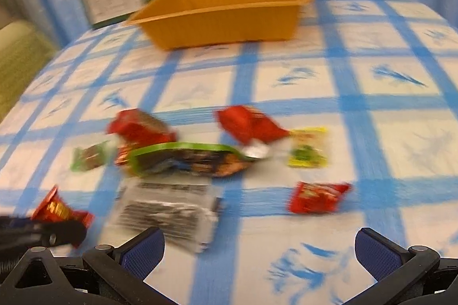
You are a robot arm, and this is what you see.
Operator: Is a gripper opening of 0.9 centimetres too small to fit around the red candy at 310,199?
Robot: yes
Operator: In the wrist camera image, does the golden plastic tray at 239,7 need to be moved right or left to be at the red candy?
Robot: right
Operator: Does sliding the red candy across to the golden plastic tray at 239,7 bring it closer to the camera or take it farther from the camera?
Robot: farther
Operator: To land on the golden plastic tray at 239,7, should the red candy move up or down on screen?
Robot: up
